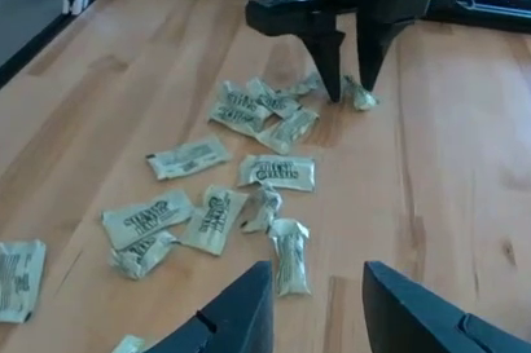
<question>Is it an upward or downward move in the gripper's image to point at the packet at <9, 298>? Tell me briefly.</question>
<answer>Down in the wrist-cam view.</answer>
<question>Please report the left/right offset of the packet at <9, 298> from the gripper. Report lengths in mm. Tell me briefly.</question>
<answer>Maybe 176 mm to the left.</answer>
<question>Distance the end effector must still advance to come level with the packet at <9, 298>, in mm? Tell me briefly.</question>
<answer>The packet at <9, 298> is 119 mm ahead.</answer>
